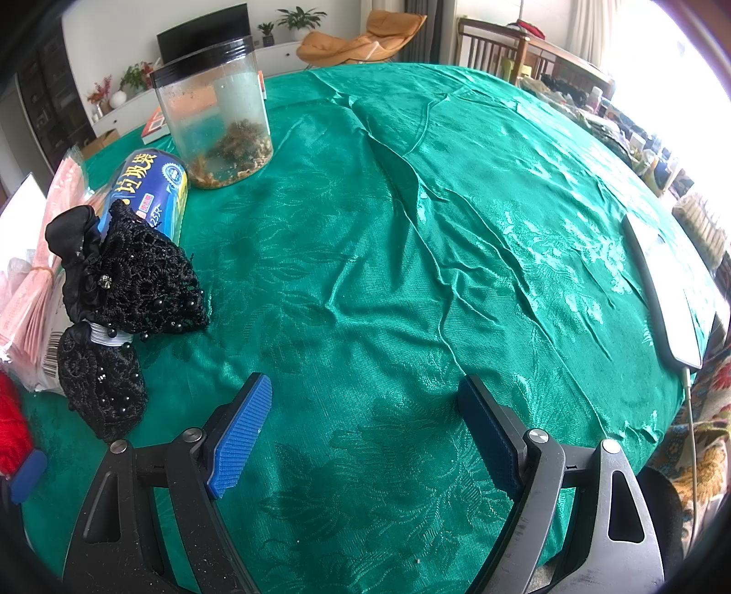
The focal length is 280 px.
I need to know if the point at (x=457, y=278) is closer than 6 centimeters to the camera. Reply YES or NO.
NO
Tell me which of the point at (x=324, y=197) and the point at (x=386, y=245) sits nearer to the lens.
The point at (x=386, y=245)
At what distance from the camera does the point at (x=287, y=126) appear? A rough figure will do.
25 centimeters
